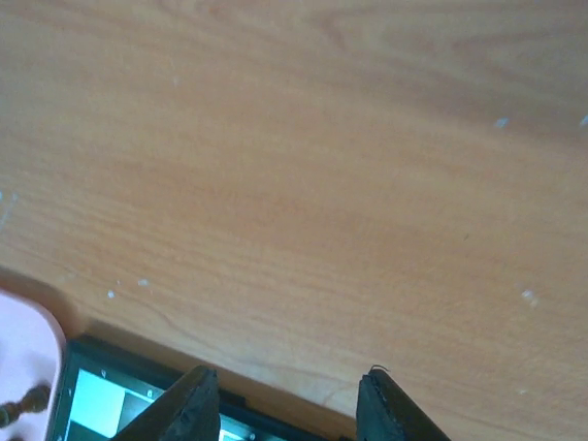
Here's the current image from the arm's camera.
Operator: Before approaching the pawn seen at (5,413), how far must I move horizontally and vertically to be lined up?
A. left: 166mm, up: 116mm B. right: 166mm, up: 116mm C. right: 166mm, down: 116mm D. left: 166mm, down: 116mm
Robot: D
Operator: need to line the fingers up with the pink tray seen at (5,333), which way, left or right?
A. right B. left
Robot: B
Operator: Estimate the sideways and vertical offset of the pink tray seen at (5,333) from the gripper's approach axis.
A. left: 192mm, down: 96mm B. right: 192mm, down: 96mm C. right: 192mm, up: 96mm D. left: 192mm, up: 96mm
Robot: A
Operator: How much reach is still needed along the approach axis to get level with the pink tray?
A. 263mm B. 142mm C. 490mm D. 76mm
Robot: B
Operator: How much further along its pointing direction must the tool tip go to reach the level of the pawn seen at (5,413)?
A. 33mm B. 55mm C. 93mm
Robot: C
